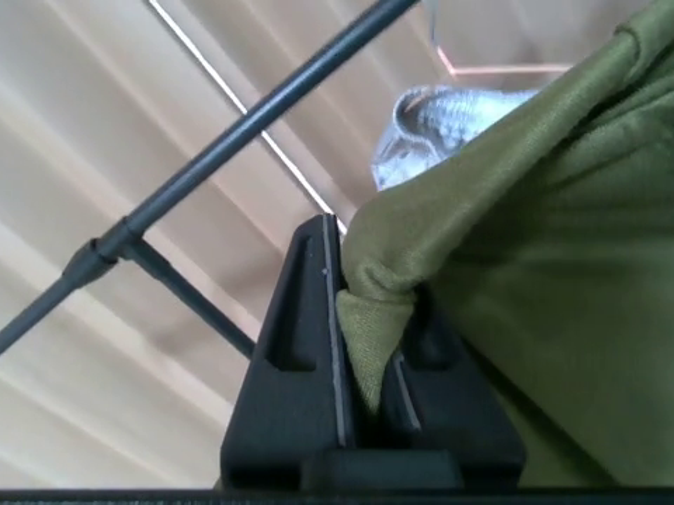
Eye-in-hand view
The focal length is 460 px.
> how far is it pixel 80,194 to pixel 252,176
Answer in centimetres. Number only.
26
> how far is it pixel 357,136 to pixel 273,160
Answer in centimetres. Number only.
13
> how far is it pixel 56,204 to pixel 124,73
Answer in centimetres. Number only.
23
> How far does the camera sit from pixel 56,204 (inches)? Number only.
26
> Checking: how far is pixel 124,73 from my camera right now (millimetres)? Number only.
596
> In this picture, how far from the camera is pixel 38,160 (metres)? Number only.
0.63
